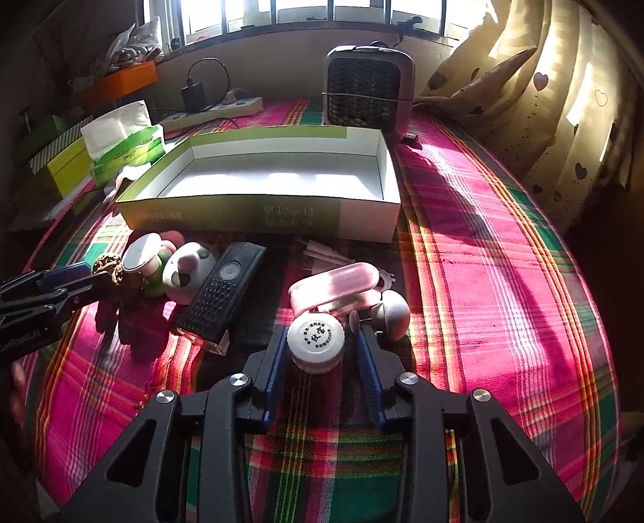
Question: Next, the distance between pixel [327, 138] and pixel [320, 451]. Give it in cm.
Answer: Looks like 27.7 cm.

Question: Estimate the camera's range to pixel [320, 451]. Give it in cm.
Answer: Looks like 9.1 cm.

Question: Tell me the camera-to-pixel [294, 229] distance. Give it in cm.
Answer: Roughly 17.0 cm from the viewpoint.

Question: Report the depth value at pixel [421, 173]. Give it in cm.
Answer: Roughly 24.0 cm from the viewpoint.

